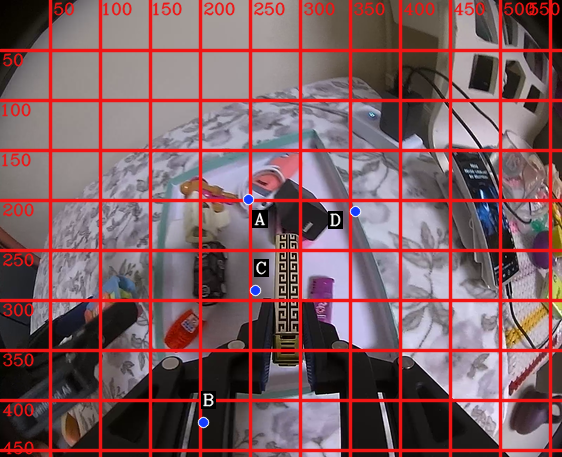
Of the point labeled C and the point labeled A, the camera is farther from the point labeled A.
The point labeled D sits 7.7 inches from the camera.
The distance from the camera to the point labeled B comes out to 1.5 inches.
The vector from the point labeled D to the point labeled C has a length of 5.0 inches.
